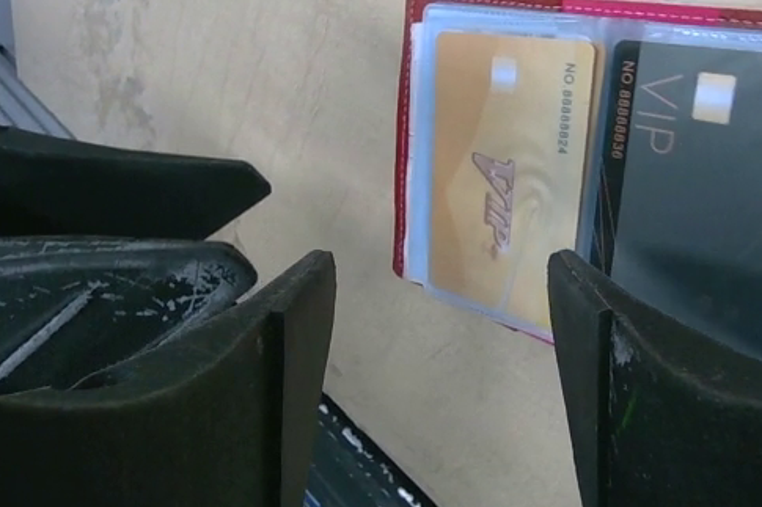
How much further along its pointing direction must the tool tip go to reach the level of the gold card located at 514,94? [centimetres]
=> 5 cm.
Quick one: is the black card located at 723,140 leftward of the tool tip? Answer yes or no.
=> No.
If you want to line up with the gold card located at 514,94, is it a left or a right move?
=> Right.
